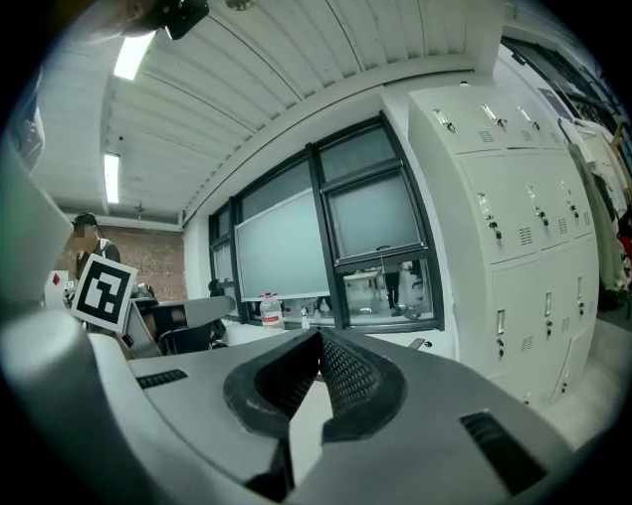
What's the distance from my viewpoint to the surface at (276, 232)?
1.87 m.
What's the range from the camera to the surface at (340, 299)?
1.37 m.
Of the two, the surface at (433, 251) and the surface at (336, 246), which is closest to the camera?
The surface at (433, 251).
How far is the surface at (339, 143) from where the picture was taken?
1.55 m.
Does the camera see the surface at (392, 128) at a greater distance than the surface at (230, 342)?
No.
